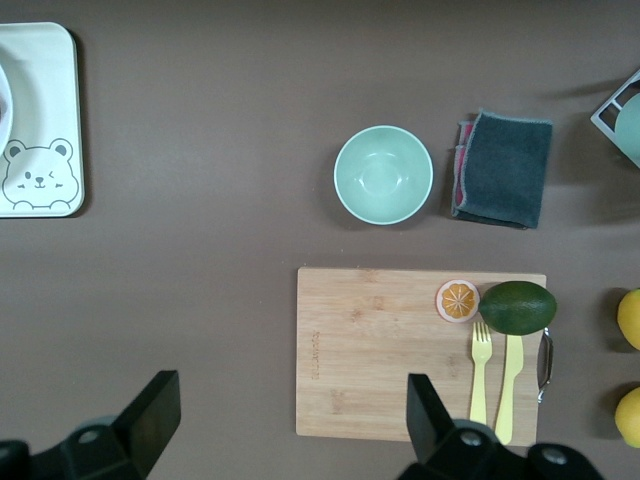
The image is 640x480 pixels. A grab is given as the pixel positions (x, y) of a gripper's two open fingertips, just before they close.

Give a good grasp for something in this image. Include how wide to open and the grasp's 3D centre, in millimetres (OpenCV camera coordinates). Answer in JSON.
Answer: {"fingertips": [[485, 327], [546, 285]], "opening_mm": 90, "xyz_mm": [239, 81, 478]}

